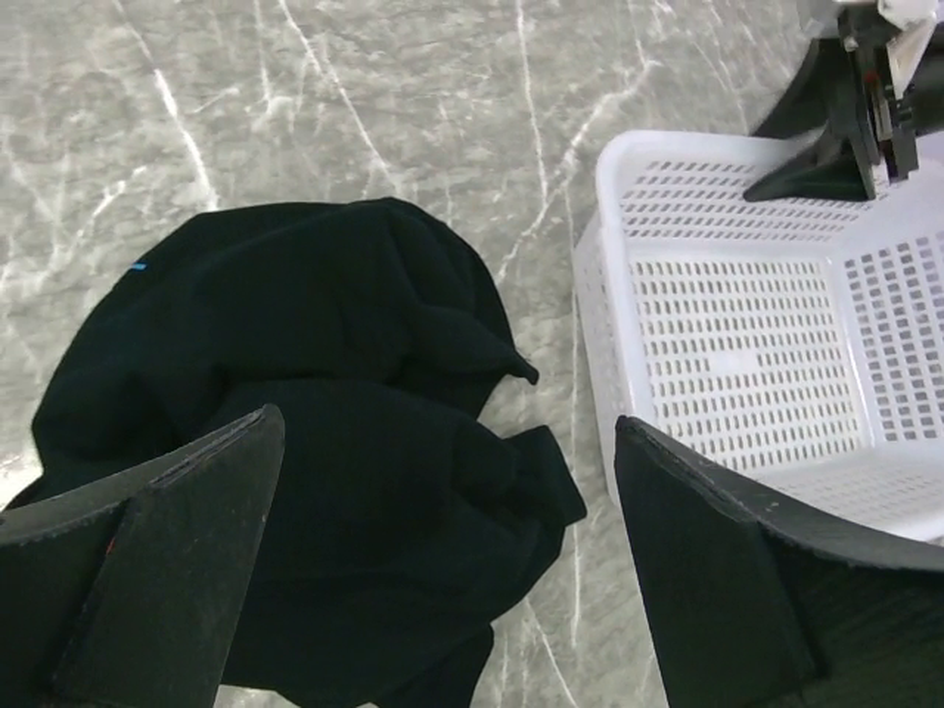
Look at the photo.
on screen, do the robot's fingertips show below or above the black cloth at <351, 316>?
Below.
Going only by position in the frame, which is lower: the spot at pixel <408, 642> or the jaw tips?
The spot at pixel <408, 642>.
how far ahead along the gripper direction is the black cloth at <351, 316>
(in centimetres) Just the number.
11.6
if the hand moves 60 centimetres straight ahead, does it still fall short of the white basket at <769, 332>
No.
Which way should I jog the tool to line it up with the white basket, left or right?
right
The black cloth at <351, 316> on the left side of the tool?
Yes.
